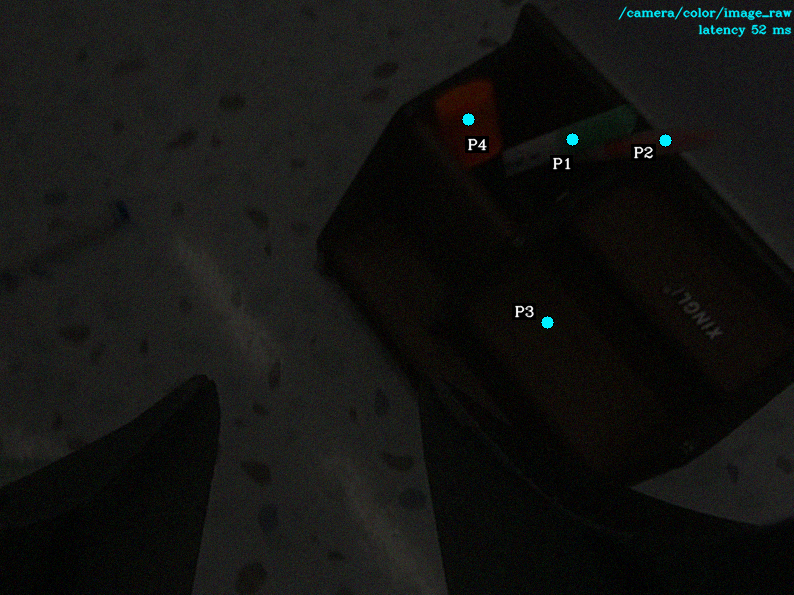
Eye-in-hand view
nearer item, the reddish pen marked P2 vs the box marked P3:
the reddish pen
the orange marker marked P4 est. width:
2.8 centimeters
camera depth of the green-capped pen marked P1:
26.7 centimeters
